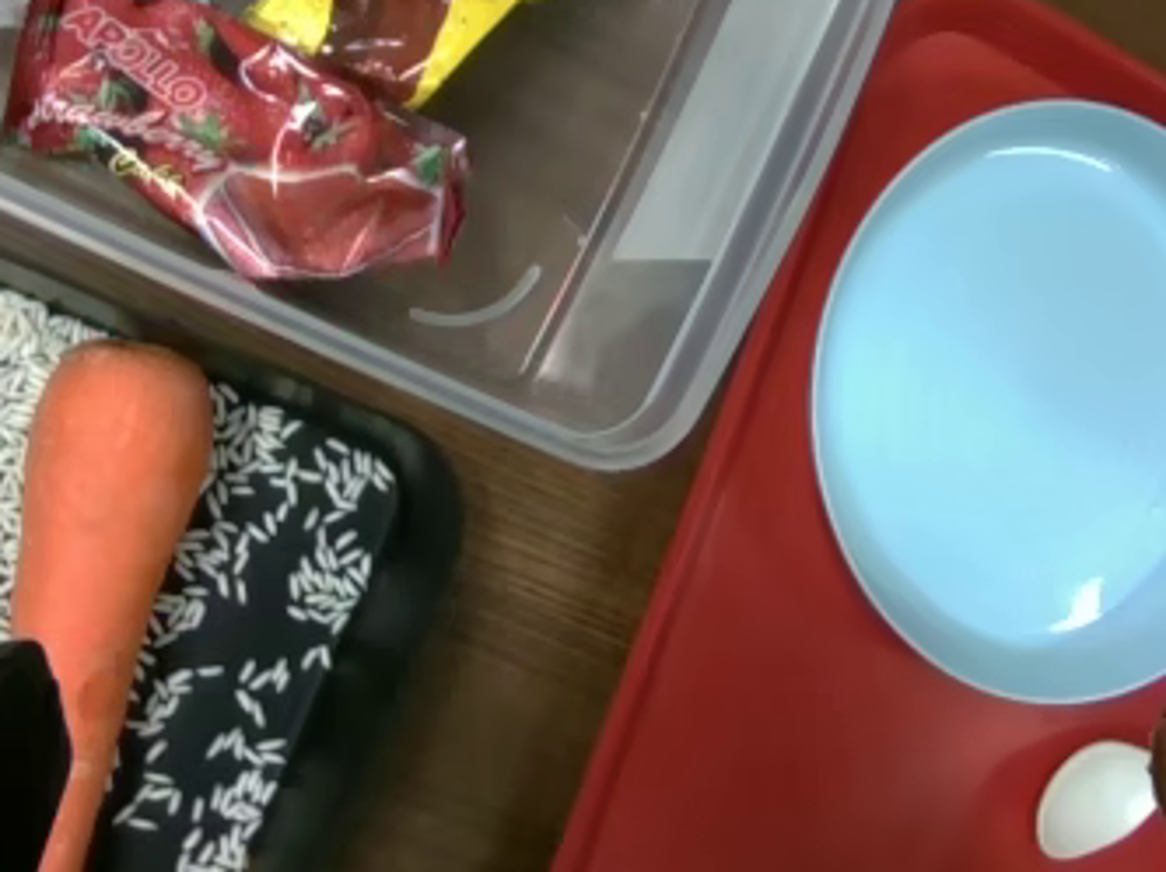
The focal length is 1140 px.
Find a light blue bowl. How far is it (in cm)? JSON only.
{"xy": [1059, 355], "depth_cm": 37.1}
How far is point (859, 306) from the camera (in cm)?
34.8
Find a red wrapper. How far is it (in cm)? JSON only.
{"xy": [313, 176], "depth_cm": 26.1}
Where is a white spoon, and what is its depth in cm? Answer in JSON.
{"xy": [1097, 803], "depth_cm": 35.7}
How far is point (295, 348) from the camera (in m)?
0.293
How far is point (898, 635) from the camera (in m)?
0.349
